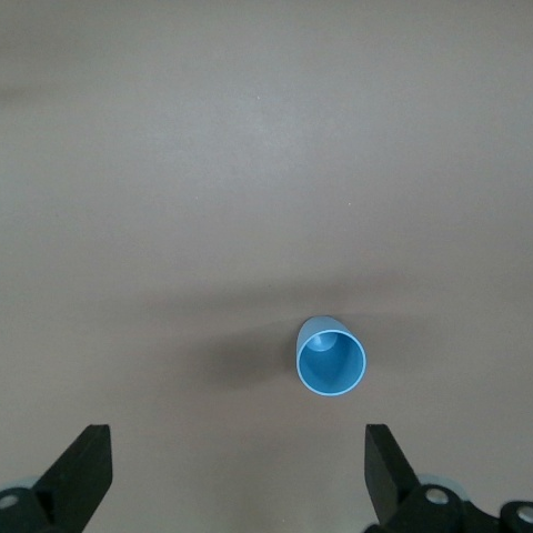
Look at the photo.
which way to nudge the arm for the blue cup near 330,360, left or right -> Right.
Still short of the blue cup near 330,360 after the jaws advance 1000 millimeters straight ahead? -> No.
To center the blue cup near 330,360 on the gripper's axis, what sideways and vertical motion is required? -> Right by 93 millimeters; down by 89 millimeters.
